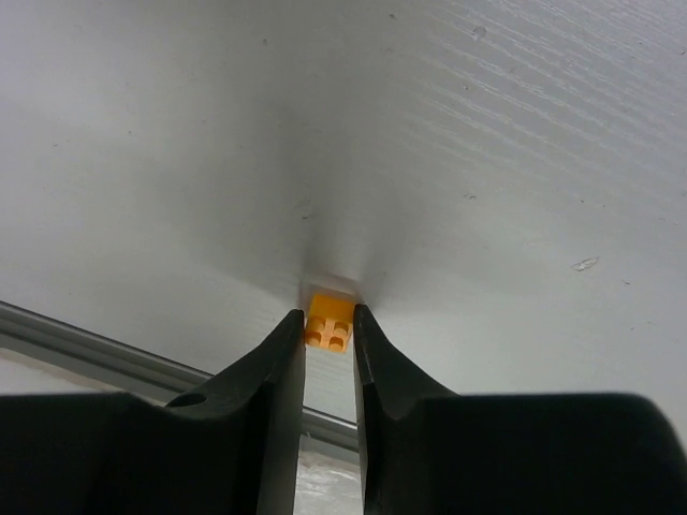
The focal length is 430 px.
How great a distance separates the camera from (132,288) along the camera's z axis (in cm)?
15.9

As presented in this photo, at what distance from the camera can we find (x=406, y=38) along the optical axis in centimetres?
9.7

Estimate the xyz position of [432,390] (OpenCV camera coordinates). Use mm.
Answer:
(16, 24, 78)

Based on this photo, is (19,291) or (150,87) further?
(19,291)

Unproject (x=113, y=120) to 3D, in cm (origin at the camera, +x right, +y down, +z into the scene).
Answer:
(-6.5, -3.9, 11.8)

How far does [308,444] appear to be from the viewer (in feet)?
0.262

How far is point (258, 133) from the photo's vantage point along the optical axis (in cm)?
11.5

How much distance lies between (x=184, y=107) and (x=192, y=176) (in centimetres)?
2.1

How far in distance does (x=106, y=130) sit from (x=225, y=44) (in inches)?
1.80

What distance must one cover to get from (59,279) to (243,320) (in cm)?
7.3

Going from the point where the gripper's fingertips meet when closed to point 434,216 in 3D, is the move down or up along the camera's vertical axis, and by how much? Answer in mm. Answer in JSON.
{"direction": "up", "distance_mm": 32}

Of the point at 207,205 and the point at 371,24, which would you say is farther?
the point at 207,205

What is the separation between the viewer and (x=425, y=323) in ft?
0.496

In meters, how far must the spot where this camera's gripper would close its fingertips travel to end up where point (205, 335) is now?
0.057

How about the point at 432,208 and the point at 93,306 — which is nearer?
the point at 432,208

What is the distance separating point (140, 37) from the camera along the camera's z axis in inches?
4.08

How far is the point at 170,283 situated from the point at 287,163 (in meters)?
0.069

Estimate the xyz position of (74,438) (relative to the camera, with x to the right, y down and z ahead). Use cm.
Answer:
(-2.1, 1.4, 3.2)

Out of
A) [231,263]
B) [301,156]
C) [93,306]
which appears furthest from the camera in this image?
[93,306]

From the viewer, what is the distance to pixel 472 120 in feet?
0.349

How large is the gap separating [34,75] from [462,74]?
11.2 cm

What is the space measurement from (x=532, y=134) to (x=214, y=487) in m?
0.105

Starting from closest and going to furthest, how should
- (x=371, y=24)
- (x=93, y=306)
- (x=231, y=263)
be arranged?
(x=371, y=24)
(x=231, y=263)
(x=93, y=306)

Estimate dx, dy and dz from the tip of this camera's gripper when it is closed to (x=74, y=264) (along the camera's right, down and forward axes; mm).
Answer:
(-95, -18, 6)

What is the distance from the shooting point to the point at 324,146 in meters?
0.115

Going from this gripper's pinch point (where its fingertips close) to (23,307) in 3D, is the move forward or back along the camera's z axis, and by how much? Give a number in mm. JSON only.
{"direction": "forward", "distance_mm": 27}

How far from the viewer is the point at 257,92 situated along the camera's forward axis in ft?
0.356
